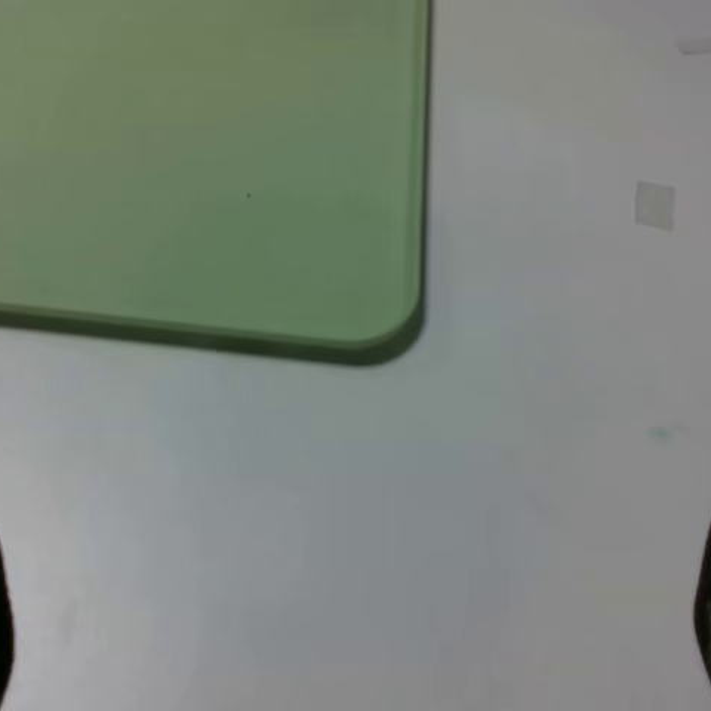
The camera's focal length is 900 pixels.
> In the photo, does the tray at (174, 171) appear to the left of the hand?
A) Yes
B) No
A
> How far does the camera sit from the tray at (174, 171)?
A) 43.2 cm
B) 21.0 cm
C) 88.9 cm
A
